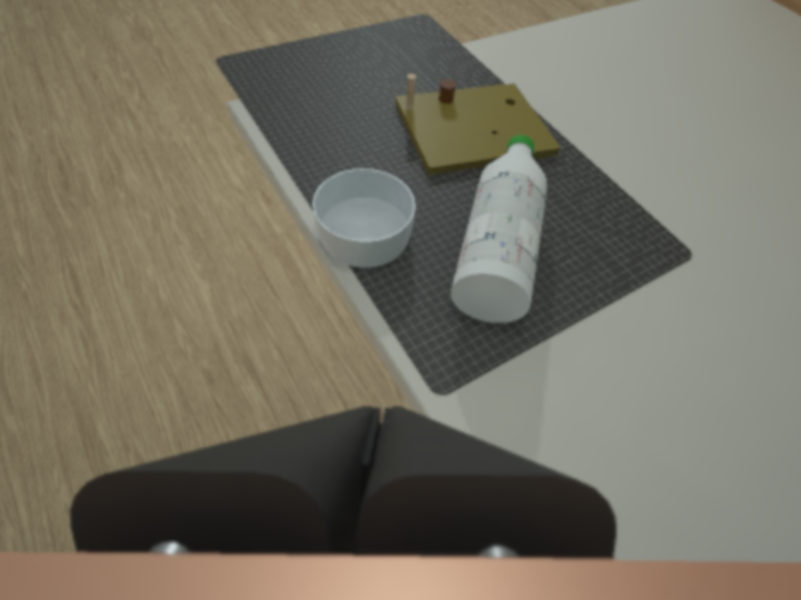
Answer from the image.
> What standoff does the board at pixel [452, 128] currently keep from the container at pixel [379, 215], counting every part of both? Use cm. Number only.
6.6
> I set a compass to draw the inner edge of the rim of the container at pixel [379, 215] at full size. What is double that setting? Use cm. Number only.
9.2
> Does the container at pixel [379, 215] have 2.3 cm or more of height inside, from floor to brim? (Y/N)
Y
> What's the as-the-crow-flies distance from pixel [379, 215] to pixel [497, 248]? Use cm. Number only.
14.9
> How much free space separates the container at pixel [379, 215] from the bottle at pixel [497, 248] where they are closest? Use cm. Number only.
5.2
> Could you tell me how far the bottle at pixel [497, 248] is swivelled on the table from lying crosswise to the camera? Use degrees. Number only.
75
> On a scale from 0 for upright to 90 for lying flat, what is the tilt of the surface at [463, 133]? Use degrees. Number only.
90
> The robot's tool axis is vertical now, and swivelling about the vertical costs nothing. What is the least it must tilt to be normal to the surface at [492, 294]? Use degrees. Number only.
90
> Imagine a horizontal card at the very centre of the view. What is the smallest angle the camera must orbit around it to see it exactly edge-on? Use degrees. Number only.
56
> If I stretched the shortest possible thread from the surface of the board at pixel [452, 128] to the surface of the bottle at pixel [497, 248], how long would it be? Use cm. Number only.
1.4
